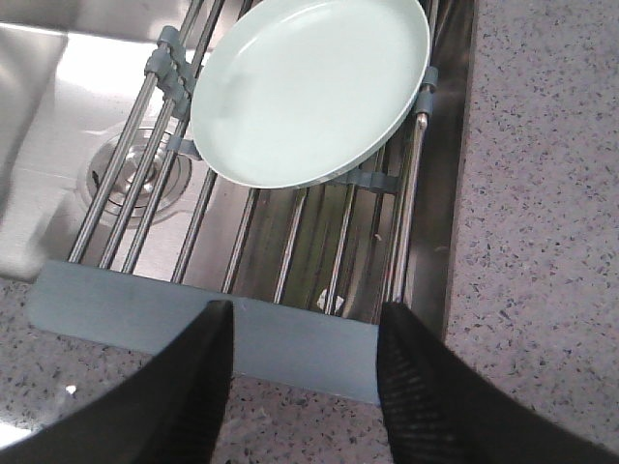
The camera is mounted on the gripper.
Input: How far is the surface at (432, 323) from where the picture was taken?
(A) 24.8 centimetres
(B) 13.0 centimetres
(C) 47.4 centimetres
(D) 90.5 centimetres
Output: (A) 24.8 centimetres
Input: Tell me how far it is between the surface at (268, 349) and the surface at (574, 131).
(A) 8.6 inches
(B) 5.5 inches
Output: (A) 8.6 inches
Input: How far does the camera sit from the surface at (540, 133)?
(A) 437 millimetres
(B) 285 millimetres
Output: (B) 285 millimetres
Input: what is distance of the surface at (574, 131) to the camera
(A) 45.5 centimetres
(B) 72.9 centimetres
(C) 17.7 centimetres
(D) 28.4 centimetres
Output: (D) 28.4 centimetres
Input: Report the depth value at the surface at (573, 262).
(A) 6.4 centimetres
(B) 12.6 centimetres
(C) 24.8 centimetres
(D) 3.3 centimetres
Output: (C) 24.8 centimetres
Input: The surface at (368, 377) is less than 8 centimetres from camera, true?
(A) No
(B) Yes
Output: (A) No
